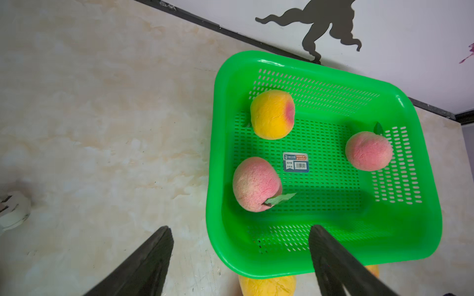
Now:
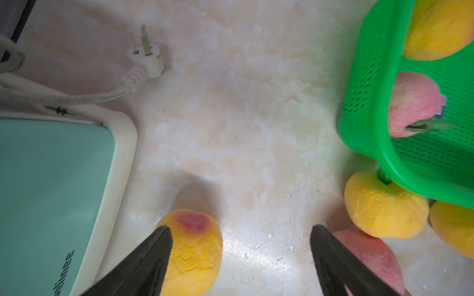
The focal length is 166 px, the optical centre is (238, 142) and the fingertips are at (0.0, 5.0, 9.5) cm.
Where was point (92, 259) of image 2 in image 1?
out of view
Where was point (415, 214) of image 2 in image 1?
[280, 286]
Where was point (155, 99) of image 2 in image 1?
[23, 243]
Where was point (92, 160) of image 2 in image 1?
out of view
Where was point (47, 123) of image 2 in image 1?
out of view
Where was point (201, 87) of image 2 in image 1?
[80, 212]
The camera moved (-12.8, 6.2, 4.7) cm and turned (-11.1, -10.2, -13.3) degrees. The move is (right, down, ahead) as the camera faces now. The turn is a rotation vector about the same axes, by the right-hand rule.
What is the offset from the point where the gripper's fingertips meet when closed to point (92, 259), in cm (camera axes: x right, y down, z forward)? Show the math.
In image 1: out of view, so can't triangulate
Estimated depth ≈ 17.5 cm
Right of the camera ≈ -15.5 cm
Down from the camera ≈ 11.6 cm
Offset = (right, down, depth) - fingertips = (-15.5, 11.6, 17.5) - (0.0, 5.0, 9.5) = (-15.5, 6.6, 8.0) cm
Between the fingers? no
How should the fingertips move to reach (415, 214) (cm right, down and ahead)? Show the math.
In image 1: (280, 286)
Lens distortion: small
Without the rotation = (280, 286) rotated by (11.1, 10.2, 13.3) degrees = (276, 250)
Parallax in x = 276 - 415 = -139 px
Pixels from centre = 276 - 238 = 38 px
Depth = (focal length × move right - pixels from centre × move ahead) / parallax = (166 × (-12.8) - 38 × 4.7) / (-139) = (-2124.8 - 178.6) / (-139) = -2303.4 / (-139) = 16.6 cm
Right of the camera ≈ 17.8 cm
Down from the camera ≈ 6.8 cm
Offset = (right, down, depth) - fingertips = (17.8, 6.8, 16.6) - (0.0, 5.0, 9.5) = (17.8, 1.8, 7.1) cm
Between the fingers? no
